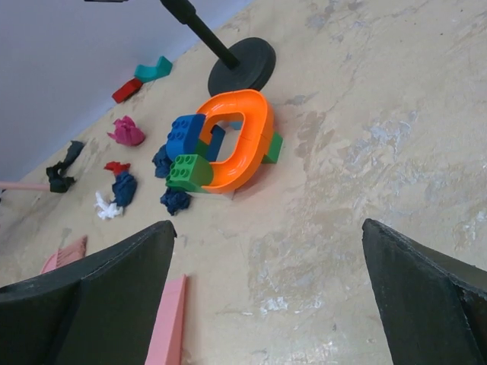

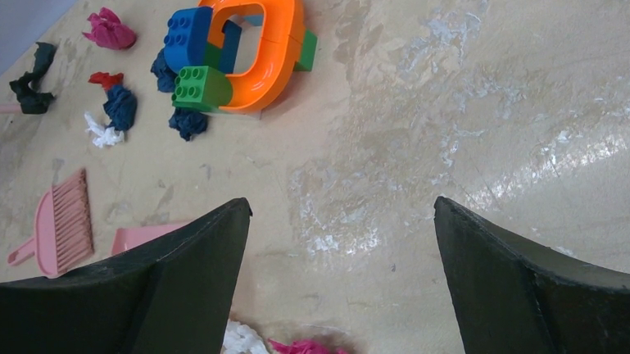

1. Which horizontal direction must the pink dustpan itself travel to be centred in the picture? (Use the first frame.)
right
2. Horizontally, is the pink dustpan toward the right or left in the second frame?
left
